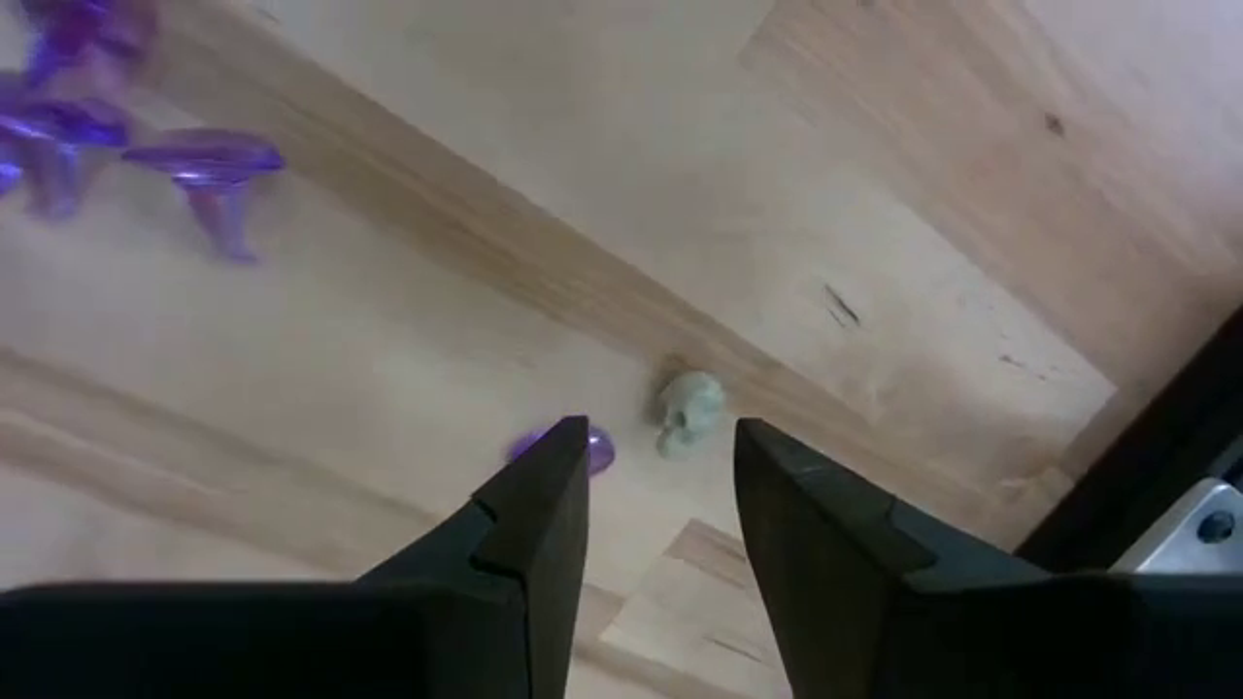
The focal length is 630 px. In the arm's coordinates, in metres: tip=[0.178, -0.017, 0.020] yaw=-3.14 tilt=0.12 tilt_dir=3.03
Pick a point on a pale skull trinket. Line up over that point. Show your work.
Pale skull trinket: pixel (690, 412)
Going straight down, the gripper lands at: (647, 375)
Offset right in the image ≈ 0.010 m
Offset up in the image ≈ -0.010 m
Image right, in the arm's axes = (cos(yaw), sin(yaw)) = (cos(-3.14), sin(-3.14)) = (-1.000, -0.002)
Image up, in the arm's axes = (-sin(yaw), cos(yaw)) = (0.002, -1.000)
Move = offset right × image right + offset up × image up = 0.010 × (-1.000, -0.002) + (-0.010) × (0.002, -1.000) = (-0.010, 0.010) m
New position = tip + move = (0.178, -0.017) + (-0.010, 0.010) = (0.168, -0.007) m
Distance to move = √((-0.010)² + 0.010²) = 0.014 m
Lined up before moving (within 0.02 m)? 0.014 < 0.02, so yes
